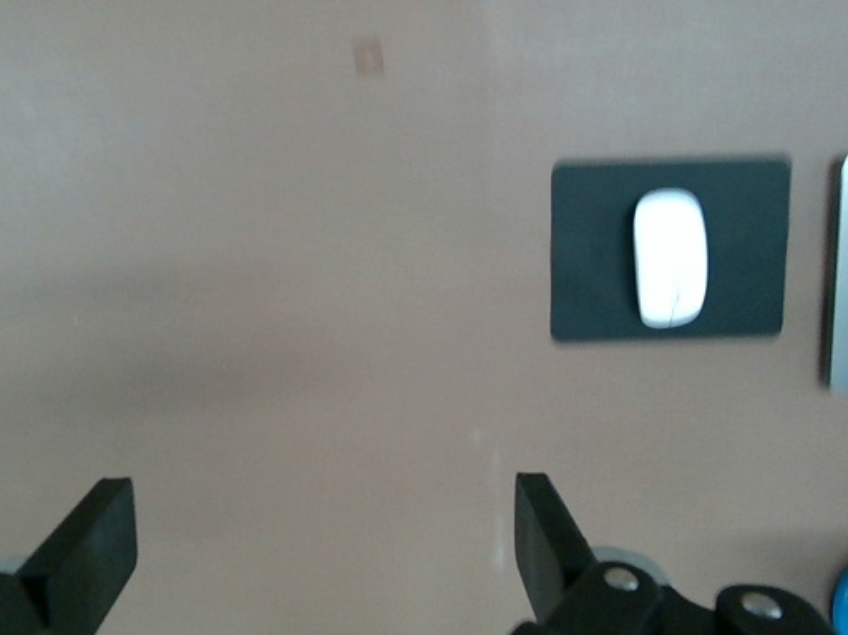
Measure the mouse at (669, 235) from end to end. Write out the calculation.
Actual size ≈ 11.9 cm
Edge pixels: (667, 187), (675, 326)
Apparent size = √((675 - 667)² + (326 - 187)²) = 139 px
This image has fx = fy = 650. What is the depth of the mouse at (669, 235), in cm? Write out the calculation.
Depth = focal length × actual size / apparent size = 650 × 11.9 / 139 = 55.6 cm
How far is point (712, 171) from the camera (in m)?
0.55
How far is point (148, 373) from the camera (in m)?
0.58
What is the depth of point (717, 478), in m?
0.59
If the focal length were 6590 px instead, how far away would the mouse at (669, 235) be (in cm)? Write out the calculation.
Depth = focal length × actual size / apparent size = 6590 × 11.9 / 139 = 564.2 cm
